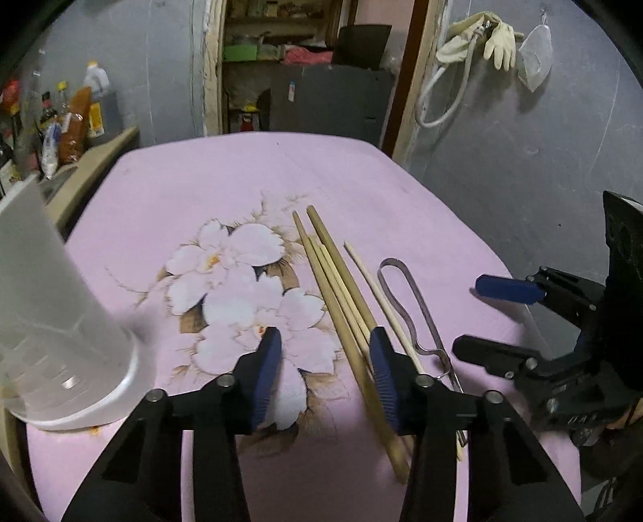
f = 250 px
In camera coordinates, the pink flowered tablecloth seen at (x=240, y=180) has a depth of 26 centimetres.
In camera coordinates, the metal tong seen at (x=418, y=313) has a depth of 17 centimetres.
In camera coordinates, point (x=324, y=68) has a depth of 83 centimetres.
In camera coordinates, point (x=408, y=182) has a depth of 32 centimetres.
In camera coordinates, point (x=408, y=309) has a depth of 18 centimetres.
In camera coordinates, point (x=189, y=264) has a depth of 18 centimetres.
